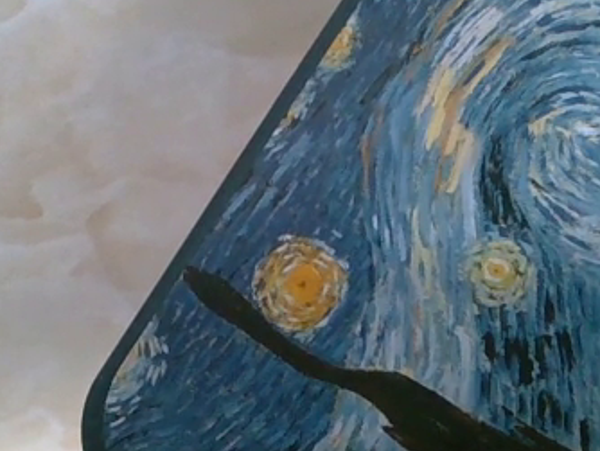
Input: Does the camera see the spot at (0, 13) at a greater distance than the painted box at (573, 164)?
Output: Yes
